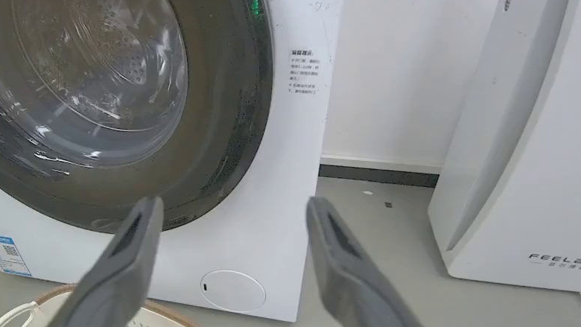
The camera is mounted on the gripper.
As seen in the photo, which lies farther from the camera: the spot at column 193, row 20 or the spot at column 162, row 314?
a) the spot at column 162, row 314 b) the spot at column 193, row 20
a) the spot at column 162, row 314
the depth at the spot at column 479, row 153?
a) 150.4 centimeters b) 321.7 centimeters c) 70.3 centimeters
c) 70.3 centimeters
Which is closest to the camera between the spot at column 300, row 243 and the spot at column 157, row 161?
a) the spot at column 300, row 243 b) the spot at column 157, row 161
b) the spot at column 157, row 161
